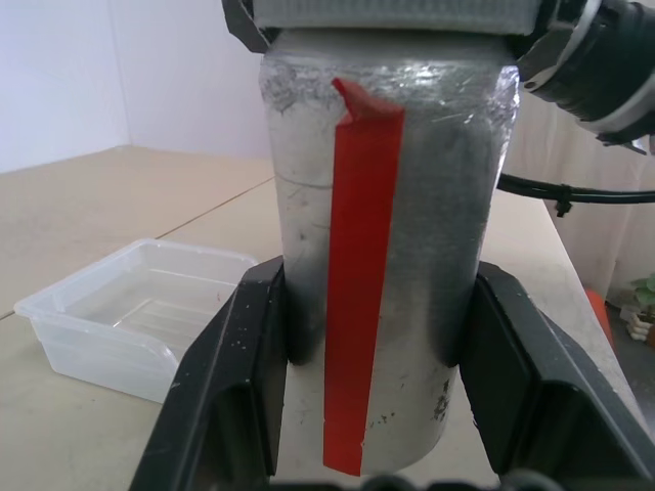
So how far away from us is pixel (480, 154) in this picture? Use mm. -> 65 mm
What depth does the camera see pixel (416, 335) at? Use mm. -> 76 mm
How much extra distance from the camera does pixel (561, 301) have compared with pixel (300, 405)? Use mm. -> 221 mm
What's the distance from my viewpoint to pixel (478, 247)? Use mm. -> 75 mm
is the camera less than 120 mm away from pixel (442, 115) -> Yep
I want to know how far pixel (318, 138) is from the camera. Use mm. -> 64 mm
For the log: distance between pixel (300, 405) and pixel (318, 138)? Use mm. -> 61 mm
